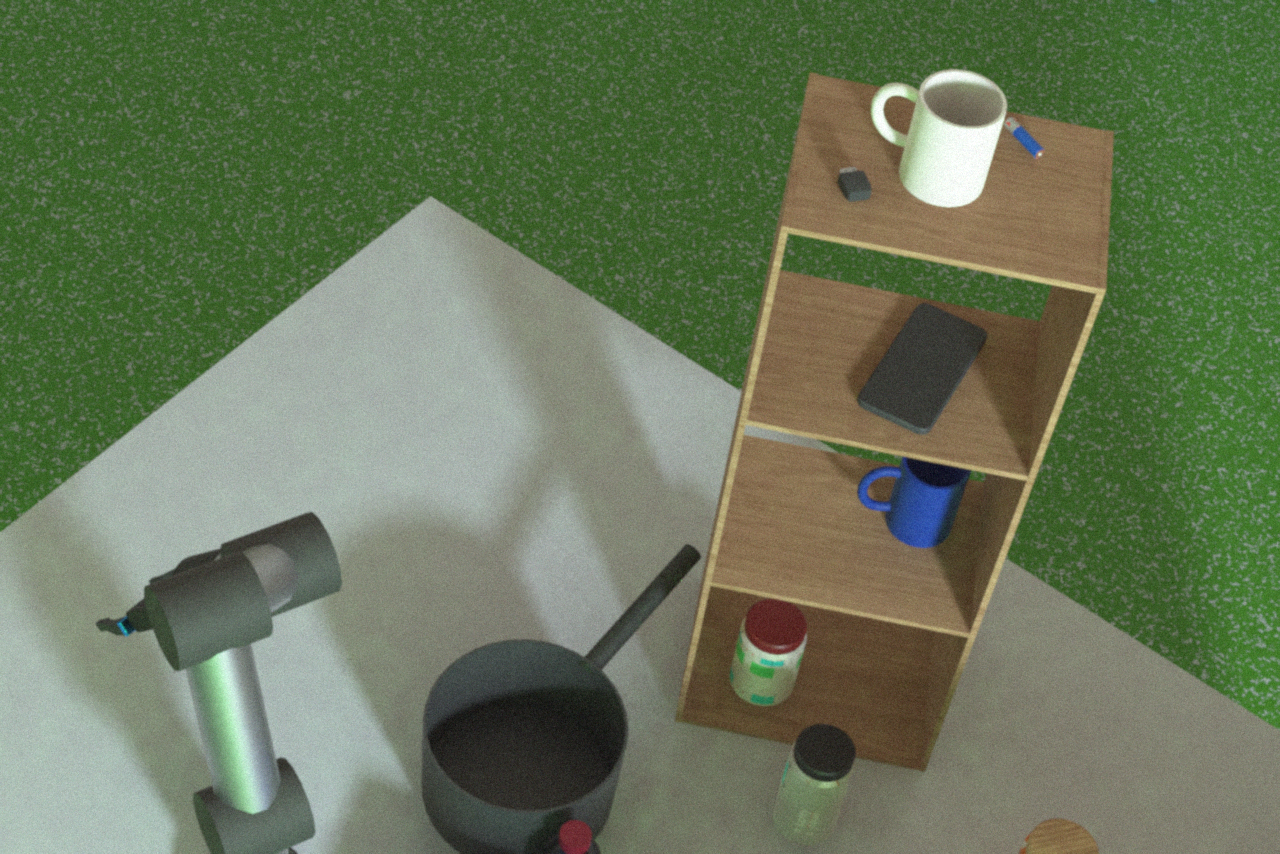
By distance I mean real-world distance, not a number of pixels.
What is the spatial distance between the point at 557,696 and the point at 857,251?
5.396 ft

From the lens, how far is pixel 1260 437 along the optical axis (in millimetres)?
3670

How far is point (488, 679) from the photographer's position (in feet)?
7.690

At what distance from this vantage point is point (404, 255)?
9.176 feet

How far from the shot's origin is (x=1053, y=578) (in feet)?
11.285

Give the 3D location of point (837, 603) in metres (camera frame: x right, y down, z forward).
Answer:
(0.189, 0.169, 2.218)

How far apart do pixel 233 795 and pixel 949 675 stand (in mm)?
718

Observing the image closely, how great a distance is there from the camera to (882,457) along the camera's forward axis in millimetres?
3558

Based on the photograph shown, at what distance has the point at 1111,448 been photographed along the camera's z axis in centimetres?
362.1

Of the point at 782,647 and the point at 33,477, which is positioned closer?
the point at 782,647

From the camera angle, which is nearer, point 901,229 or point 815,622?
point 901,229

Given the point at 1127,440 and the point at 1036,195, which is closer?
the point at 1036,195

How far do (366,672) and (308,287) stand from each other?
53.71 inches

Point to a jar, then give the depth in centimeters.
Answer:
[768,652], 234.7 centimeters

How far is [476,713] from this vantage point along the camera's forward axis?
2379mm

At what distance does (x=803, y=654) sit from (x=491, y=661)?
35.5 centimetres

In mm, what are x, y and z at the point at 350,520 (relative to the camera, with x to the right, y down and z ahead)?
(-316, 102, 2528)

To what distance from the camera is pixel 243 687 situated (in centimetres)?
200.1
